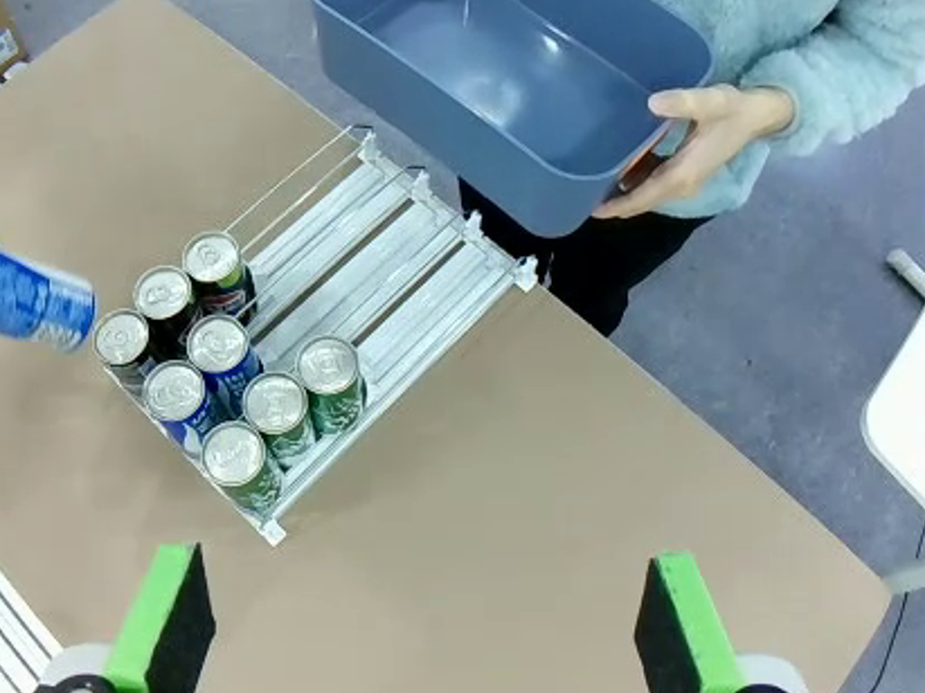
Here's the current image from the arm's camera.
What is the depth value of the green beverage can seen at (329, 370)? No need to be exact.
Roughly 64 centimetres
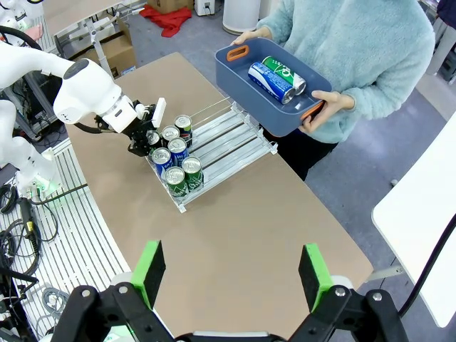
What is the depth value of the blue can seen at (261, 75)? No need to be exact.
Roughly 67 centimetres
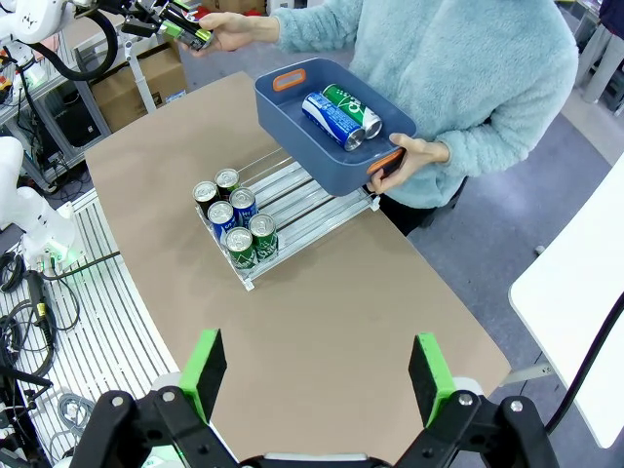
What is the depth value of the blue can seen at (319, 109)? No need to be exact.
Roughly 63 centimetres
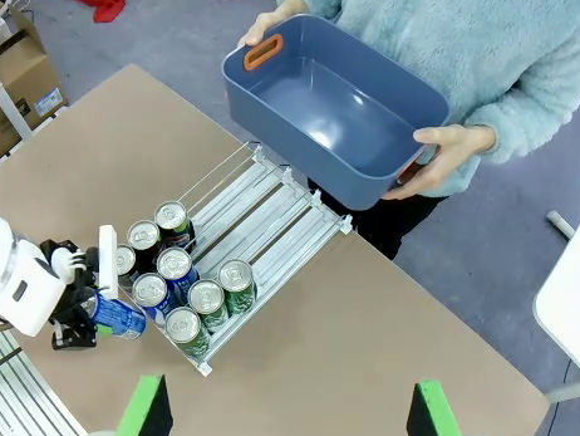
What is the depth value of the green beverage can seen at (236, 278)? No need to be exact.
Roughly 65 centimetres
